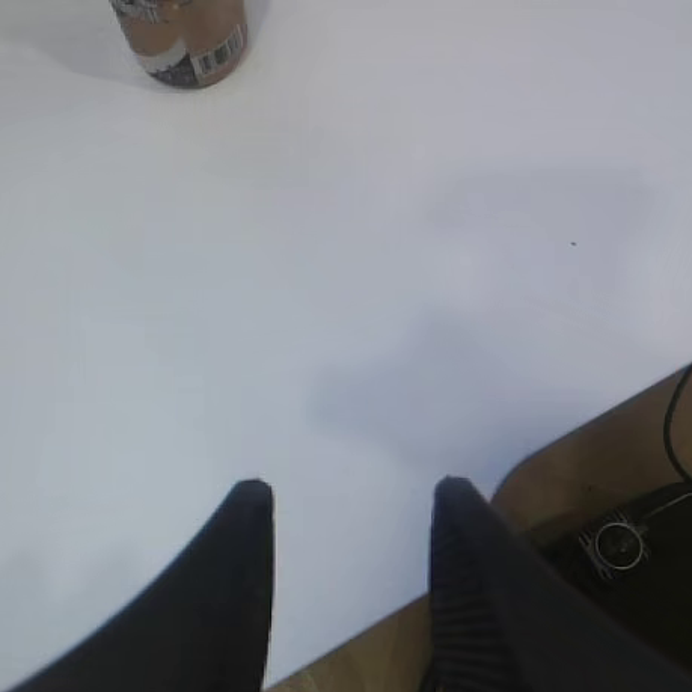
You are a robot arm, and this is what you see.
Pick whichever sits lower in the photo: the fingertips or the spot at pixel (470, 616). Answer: the spot at pixel (470, 616)
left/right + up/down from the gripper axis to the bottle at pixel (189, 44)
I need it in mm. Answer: 71 millimetres to the left, 75 millimetres up
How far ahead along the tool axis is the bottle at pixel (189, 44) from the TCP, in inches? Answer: about 10.2 inches
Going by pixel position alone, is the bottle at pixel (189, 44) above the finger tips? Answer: yes
